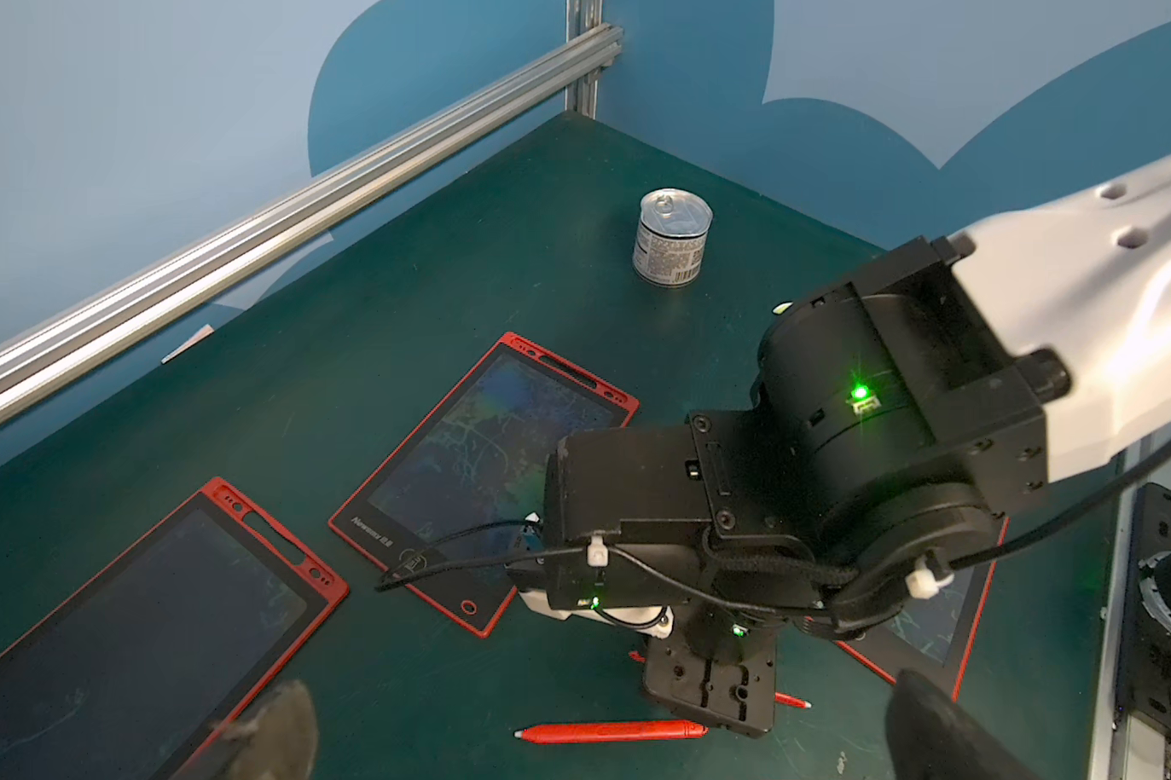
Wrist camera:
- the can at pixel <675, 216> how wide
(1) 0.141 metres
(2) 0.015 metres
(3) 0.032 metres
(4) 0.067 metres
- (4) 0.067 metres
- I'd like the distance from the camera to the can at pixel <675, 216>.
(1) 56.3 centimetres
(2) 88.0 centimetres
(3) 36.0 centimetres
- (1) 56.3 centimetres
